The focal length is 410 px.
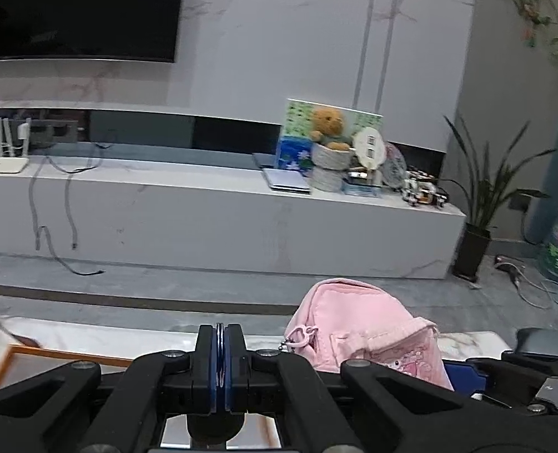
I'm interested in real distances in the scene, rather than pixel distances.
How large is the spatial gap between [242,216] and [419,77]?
933mm

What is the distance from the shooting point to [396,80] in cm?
155.2

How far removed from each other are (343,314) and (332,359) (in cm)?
3.1

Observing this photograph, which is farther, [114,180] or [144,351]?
[114,180]

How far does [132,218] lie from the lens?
1295mm

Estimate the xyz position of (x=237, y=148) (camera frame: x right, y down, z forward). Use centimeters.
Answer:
(-15.6, -30.1, 158.3)

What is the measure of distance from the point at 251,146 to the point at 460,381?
1.462 meters

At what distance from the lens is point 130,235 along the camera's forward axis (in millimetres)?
1317

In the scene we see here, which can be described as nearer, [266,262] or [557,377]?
[557,377]

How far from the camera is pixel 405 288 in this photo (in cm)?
157.9

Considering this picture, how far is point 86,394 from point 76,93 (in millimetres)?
1503

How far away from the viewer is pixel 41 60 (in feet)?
4.019

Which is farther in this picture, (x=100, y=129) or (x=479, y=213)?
(x=479, y=213)

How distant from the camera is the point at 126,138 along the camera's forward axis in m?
1.457

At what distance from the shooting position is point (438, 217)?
5.099 feet

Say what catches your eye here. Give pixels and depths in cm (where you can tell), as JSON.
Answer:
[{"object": "grey bin", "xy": [554, 343], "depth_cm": 63.5}, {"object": "orange box", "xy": [43, 360]}]

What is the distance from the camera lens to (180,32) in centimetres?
131.6

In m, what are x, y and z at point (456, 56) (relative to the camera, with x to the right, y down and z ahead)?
(0.779, -0.718, 1.557)
